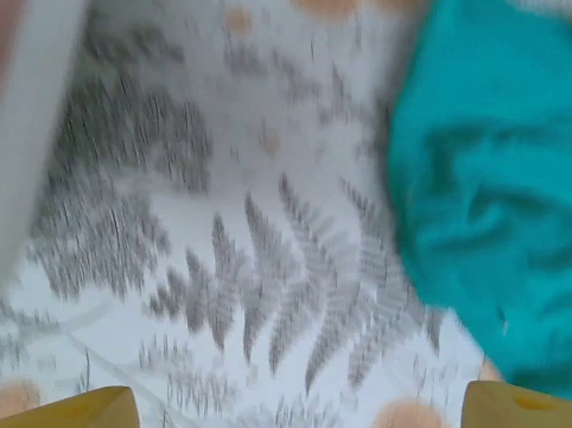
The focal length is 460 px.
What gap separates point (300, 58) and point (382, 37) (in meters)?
0.049

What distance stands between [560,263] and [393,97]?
12.0 cm

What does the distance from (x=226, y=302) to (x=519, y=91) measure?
185 millimetres

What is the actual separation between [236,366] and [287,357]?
0.024 m

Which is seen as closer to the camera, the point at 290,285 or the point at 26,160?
the point at 26,160

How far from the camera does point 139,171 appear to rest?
217mm

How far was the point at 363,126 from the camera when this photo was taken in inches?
9.50

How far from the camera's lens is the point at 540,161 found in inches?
9.12

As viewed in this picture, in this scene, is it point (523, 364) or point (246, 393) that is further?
point (523, 364)

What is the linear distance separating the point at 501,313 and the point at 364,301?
0.068 metres

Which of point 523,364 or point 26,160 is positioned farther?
point 523,364

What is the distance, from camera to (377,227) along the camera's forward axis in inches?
9.09

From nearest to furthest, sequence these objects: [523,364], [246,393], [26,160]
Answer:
[26,160]
[246,393]
[523,364]

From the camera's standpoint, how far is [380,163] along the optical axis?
0.783 feet

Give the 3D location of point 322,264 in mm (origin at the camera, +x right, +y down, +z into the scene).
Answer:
(17, 25, 222)

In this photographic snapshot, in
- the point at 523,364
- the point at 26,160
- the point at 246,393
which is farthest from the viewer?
the point at 523,364

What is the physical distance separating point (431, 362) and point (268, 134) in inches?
5.40

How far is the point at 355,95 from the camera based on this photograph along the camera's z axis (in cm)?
24.4

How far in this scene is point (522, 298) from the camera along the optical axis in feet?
0.729

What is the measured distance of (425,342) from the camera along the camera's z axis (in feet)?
0.730

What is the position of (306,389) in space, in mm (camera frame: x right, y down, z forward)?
(10, 81, 208)

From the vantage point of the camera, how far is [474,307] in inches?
8.79

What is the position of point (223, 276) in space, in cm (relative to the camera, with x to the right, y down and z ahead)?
(-2.9, 2.9, 21.3)
